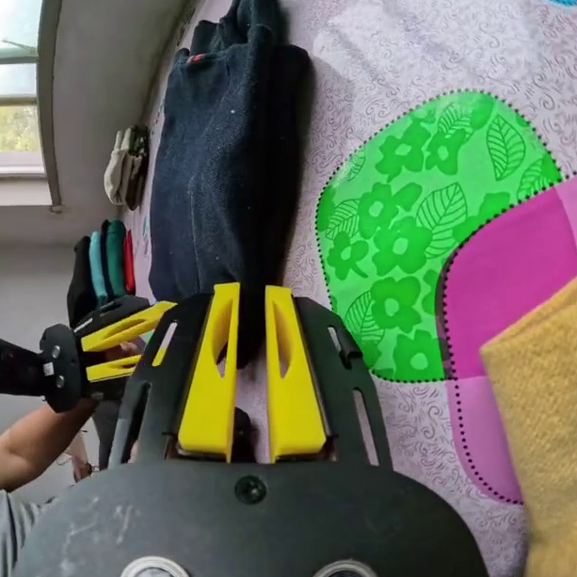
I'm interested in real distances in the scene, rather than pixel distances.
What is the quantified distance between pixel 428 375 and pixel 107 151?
158.7 cm

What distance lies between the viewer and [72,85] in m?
0.64

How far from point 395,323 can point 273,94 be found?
0.608 feet

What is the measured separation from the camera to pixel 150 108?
0.82 m

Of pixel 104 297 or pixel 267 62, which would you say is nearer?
pixel 267 62

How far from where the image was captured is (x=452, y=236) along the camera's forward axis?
0.380ft

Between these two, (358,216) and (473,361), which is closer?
(473,361)

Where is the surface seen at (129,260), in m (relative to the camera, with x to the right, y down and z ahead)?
(-0.685, -0.123, 1.001)

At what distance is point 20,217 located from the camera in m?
1.22

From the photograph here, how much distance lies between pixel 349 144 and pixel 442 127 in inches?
2.51

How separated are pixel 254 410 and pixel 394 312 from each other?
186 millimetres

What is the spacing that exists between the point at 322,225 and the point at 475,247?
0.336 feet

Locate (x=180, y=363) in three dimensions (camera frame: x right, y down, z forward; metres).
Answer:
(-0.033, 0.024, 0.075)

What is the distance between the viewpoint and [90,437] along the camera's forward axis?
135.1 cm

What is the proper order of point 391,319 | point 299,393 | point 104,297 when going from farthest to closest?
point 104,297 > point 391,319 > point 299,393

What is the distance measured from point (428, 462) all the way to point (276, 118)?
0.831 ft

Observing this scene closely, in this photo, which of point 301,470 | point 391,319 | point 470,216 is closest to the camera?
point 301,470

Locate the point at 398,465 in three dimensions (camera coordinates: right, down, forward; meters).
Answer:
(0.071, 0.108, 0.136)

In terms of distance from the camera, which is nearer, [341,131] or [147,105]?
[341,131]

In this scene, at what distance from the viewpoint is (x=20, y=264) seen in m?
1.46

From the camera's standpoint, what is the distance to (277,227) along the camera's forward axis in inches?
8.19

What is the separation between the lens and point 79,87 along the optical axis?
2.168 feet

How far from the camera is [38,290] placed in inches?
60.37
